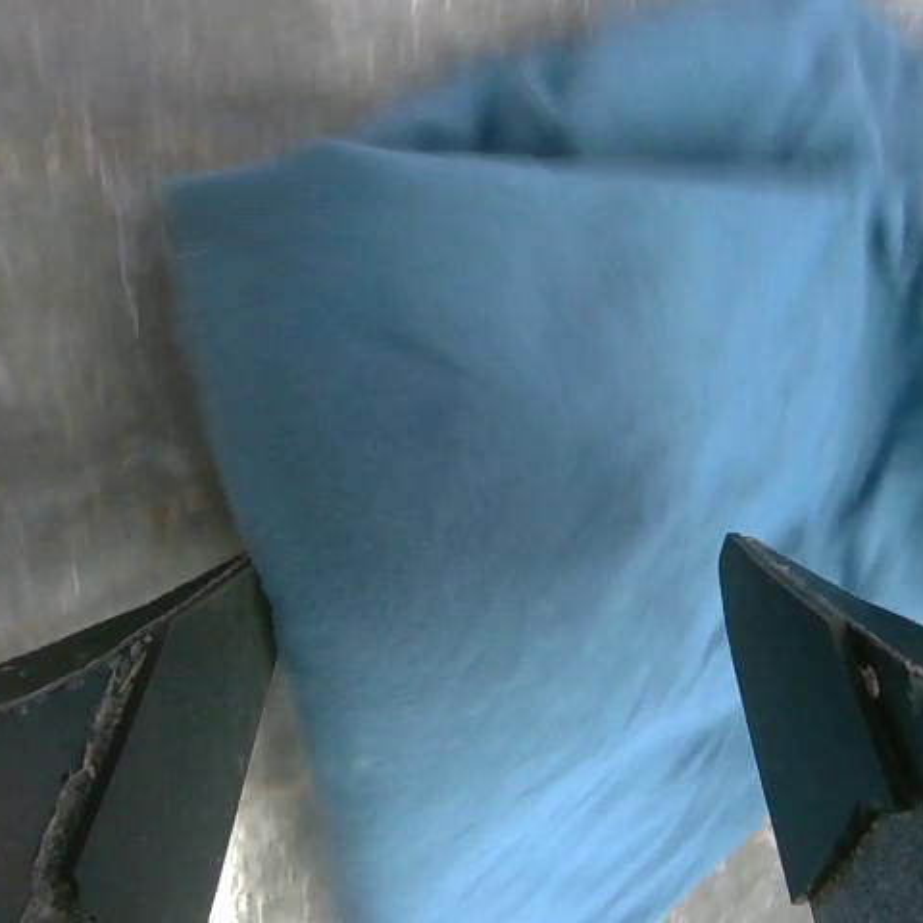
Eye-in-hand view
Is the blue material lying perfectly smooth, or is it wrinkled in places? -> Wrinkled in places
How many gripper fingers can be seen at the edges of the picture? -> There are two gripper fingers.
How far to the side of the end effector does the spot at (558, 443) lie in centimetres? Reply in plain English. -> 1.2 cm to the right, roughly.
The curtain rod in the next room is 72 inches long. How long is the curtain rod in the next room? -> The curtain rod is 72 inches long.
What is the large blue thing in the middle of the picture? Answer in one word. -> Cloth
